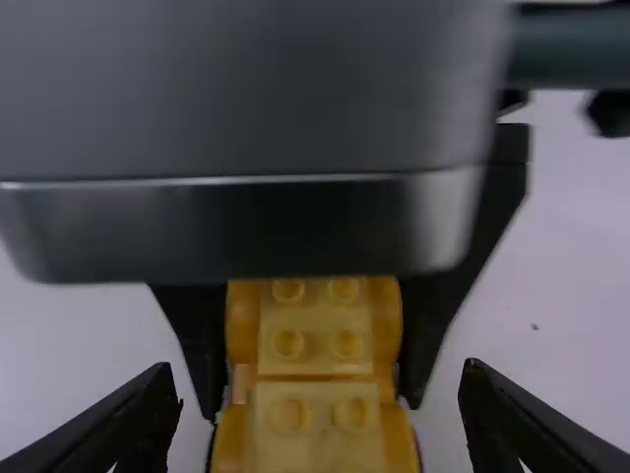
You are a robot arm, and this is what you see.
Depth reading at the point at (532, 246)? [inches] Spell it out.
seven inches

Depth reading at the point at (546, 206)? [inches] Spell it out.
seven inches

Depth reading at the point at (82, 371)? [inches] Spell it out.
six inches

